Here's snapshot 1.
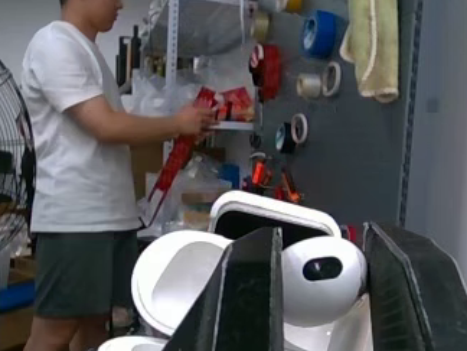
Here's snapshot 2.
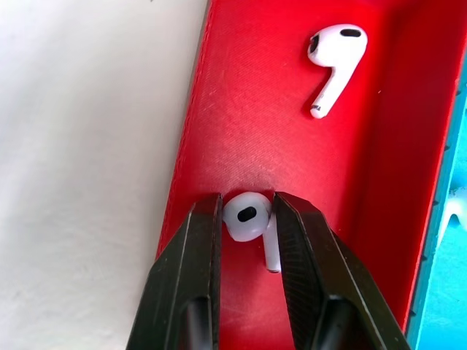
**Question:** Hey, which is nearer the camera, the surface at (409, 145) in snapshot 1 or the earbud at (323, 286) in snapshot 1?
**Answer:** the earbud at (323, 286) in snapshot 1

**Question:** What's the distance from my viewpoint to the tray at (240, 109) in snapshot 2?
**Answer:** roughly 106 mm

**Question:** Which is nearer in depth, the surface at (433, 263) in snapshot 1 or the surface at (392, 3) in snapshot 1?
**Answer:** the surface at (433, 263) in snapshot 1

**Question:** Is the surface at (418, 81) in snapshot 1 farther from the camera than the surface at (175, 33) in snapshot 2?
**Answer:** yes

